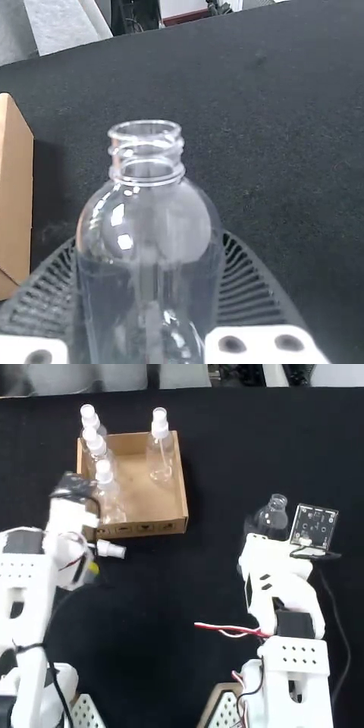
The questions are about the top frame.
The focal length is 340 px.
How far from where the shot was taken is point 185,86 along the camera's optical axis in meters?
0.30

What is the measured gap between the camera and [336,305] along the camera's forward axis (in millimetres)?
194

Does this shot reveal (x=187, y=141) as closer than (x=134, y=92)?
Yes

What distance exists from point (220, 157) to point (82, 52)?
0.661 feet

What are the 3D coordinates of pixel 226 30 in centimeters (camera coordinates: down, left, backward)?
(-14.8, -4.3, -34.0)

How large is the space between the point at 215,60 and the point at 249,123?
0.08 metres

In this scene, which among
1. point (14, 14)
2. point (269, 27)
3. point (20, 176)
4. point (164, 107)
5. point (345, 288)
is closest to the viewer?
point (345, 288)

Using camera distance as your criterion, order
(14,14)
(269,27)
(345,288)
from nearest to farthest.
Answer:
(345,288), (269,27), (14,14)

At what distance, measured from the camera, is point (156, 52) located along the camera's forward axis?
336mm

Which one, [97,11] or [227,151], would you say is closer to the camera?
[227,151]

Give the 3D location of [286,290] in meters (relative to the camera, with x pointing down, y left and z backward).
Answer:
(0.061, -0.058, -0.200)

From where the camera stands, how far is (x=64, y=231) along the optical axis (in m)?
0.24

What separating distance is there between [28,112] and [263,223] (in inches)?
9.16

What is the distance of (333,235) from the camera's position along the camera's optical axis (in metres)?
0.21

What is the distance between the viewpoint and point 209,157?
0.848 feet

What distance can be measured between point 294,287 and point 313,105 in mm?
142

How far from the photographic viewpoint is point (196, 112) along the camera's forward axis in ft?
0.94

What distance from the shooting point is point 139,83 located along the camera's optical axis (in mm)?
314

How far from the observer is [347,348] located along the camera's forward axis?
0.18 m

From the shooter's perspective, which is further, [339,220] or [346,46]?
[346,46]

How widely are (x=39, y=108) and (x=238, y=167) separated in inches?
7.69

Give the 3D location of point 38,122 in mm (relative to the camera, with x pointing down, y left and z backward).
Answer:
(-54, 130, -304)

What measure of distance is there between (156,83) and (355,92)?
0.16m
